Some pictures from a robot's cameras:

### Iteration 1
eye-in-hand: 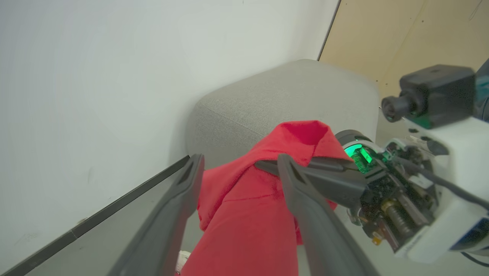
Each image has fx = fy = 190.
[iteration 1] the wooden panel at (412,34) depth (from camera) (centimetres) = 136.3

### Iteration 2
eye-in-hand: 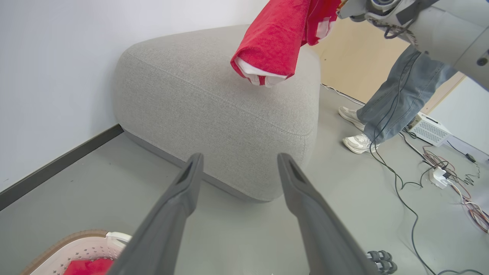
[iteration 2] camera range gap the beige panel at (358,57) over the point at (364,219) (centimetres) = 91.7
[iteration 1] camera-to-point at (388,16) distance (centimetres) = 140.1
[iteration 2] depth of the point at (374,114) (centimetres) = 113.6
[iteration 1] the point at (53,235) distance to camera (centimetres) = 44.0
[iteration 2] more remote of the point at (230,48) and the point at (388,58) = point at (388,58)
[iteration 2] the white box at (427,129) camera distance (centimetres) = 157.7
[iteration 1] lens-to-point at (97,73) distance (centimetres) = 36.9
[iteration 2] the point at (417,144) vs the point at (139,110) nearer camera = point at (139,110)
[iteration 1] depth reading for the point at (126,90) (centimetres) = 43.6
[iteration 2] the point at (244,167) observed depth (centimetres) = 45.3
